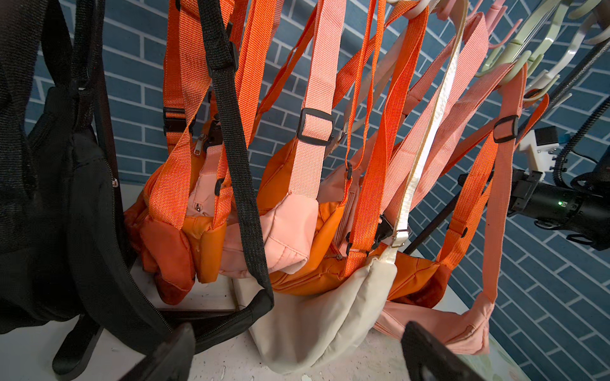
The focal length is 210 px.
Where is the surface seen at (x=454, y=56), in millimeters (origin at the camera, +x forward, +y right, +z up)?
(233, 170, 151)

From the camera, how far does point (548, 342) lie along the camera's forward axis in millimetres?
568

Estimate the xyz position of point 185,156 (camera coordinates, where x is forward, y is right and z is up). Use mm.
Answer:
(250, -133, 52)

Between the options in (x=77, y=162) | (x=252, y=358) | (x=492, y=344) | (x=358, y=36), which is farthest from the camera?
(x=492, y=344)

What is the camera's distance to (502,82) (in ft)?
0.985

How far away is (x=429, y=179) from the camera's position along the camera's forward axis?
13.95 inches

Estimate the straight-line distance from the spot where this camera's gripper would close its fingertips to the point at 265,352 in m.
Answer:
0.300

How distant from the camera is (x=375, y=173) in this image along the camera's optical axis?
261mm

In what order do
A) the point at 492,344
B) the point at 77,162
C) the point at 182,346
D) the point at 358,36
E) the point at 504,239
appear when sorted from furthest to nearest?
the point at 504,239 > the point at 492,344 > the point at 358,36 > the point at 77,162 > the point at 182,346

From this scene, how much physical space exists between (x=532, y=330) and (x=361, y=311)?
694 millimetres

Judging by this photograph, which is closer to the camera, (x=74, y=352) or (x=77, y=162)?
(x=77, y=162)

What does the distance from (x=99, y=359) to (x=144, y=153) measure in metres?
0.362

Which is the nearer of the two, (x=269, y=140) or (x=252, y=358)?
(x=252, y=358)

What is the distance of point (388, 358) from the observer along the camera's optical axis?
431 millimetres

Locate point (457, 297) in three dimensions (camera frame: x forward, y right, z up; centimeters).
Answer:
(68.9, 51.5, -28.3)

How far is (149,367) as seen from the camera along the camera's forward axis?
67mm

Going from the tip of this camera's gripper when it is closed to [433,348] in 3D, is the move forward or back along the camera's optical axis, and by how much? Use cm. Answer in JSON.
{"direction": "back", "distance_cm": 2.3}

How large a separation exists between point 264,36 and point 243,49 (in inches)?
0.97

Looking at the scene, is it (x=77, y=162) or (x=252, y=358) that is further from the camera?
(x=252, y=358)

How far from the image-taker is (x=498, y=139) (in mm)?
313

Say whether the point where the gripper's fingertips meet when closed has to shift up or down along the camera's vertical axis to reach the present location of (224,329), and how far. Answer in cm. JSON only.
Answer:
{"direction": "down", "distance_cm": 7.6}

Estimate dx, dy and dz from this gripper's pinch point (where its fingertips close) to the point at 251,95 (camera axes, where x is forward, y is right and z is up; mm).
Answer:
(136, -51, 161)

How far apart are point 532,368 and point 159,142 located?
3.642 ft

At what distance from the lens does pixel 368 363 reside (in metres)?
0.406

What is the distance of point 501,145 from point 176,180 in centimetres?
45.4

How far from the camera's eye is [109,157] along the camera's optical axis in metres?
0.241

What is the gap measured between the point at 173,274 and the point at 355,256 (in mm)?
250
